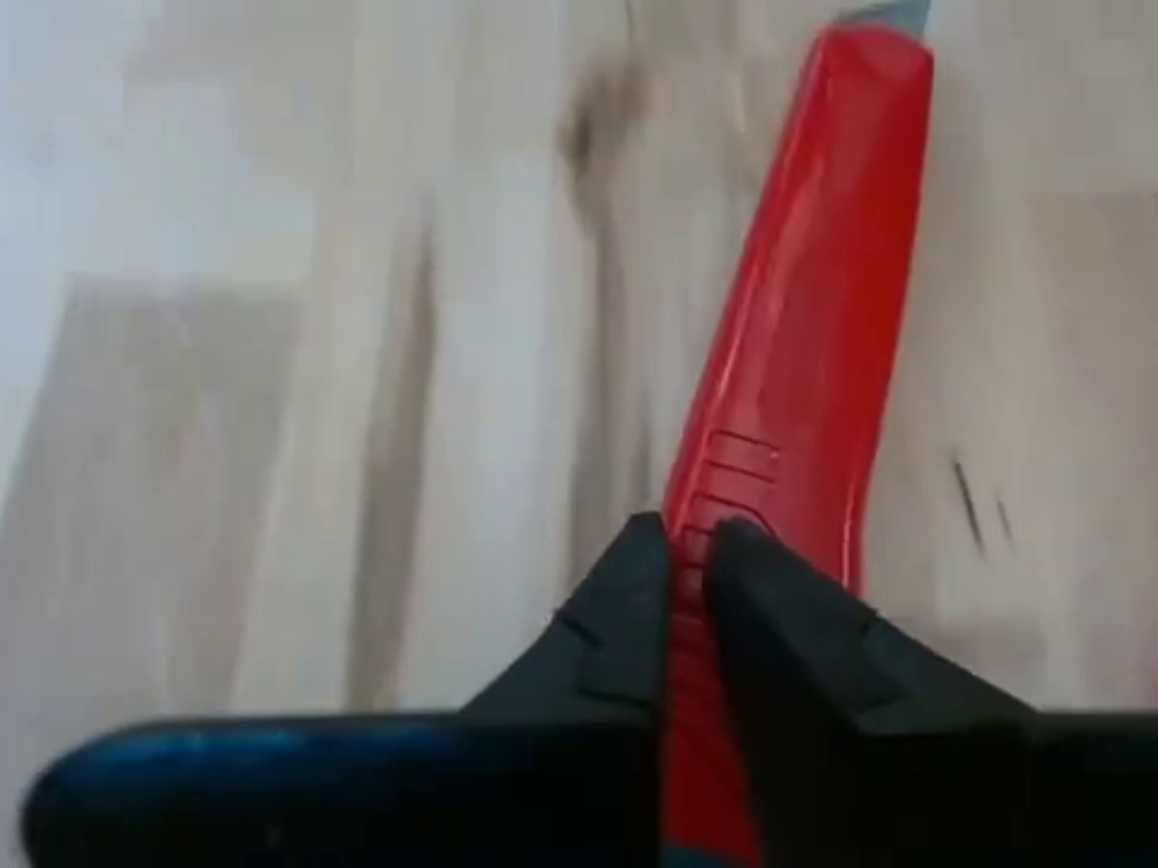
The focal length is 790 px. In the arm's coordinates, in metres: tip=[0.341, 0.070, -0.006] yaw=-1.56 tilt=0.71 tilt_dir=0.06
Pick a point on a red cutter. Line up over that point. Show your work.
Red cutter: pixel (782, 430)
Spot straight below the gripper: (693, 576)
Offset right in the image ≈ 0.013 m
Offset up in the image ≈ 0.020 m
Image right, in the arm's axes = (cos(yaw), sin(yaw)) = (cos(-1.56), sin(-1.56)) = (0.011, -1.000)
Image up, in the arm's axes = (-sin(yaw), cos(yaw)) = (1.000, 0.011)
Move = offset right × image right + offset up × image up = 0.013 × (0.011, -1.000) + 0.020 × (1.000, 0.011) = (0.020, -0.013) m
Target = tip + move = (0.341, 0.070) + (0.020, -0.013) = (0.361, 0.057) m
Distance to move = √(0.020² + (-0.013)²) = 0.024 m
Already lined up (within 0.02 m)? 0.024 ≥ 0.02, so no
